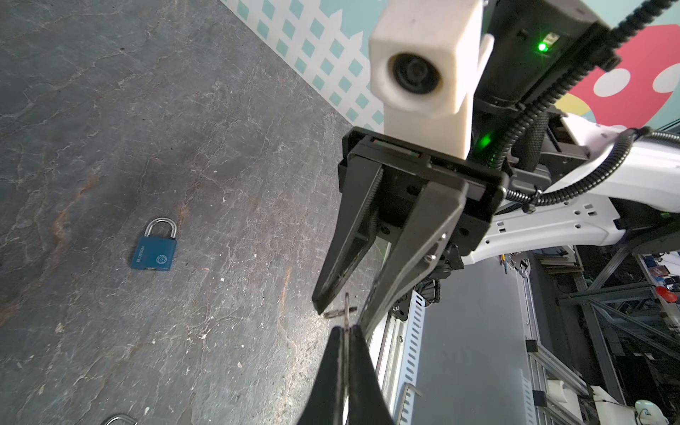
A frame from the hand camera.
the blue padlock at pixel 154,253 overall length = 64 mm
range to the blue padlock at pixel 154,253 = 282 mm
